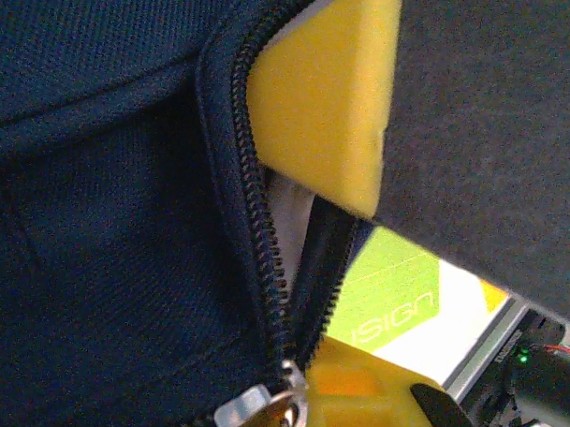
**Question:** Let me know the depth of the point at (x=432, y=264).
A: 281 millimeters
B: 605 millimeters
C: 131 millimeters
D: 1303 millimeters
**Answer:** A

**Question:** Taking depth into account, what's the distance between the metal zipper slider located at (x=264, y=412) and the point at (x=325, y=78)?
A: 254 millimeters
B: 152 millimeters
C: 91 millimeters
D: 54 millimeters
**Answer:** D

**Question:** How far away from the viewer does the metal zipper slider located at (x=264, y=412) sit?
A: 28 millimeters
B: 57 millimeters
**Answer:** B

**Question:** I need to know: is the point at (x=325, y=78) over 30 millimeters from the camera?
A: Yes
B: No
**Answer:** A

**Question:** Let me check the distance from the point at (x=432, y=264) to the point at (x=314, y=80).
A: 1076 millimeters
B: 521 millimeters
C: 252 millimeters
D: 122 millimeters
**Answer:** C

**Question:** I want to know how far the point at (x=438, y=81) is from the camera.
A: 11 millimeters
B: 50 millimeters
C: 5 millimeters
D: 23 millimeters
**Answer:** B

